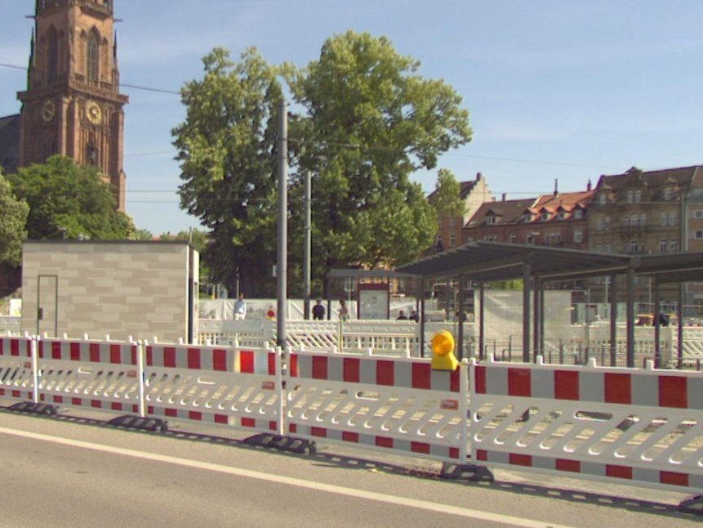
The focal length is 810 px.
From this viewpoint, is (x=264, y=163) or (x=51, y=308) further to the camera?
(x=264, y=163)

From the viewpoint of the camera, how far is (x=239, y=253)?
58048 millimetres

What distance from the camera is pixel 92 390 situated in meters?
15.8

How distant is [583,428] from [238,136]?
1850 inches

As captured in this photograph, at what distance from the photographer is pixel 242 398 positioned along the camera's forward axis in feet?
43.8

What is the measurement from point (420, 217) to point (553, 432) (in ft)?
156

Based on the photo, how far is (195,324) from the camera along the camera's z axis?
19171 millimetres

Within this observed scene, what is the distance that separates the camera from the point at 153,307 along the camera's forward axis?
17.1 m

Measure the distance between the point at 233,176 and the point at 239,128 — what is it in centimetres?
446

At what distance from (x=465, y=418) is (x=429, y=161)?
46.5m

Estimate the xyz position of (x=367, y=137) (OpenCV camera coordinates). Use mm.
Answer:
(952, -8746, 59796)

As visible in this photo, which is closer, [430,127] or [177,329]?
[177,329]

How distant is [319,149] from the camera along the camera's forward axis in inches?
2188

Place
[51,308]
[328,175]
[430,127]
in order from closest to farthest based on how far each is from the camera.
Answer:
1. [51,308]
2. [328,175]
3. [430,127]

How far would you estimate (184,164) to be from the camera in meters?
56.6

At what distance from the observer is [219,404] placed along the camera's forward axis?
40.8ft

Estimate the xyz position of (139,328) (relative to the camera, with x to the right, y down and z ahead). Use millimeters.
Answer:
(-4531, 1335, 17064)

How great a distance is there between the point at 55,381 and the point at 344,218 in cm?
4000

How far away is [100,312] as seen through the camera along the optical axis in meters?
17.0

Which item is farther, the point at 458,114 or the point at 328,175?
the point at 458,114

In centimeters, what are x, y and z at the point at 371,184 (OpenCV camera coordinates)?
(118, -521, 5663)

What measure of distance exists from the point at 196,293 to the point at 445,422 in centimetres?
978

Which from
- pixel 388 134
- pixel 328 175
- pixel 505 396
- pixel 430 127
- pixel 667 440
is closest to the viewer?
pixel 505 396
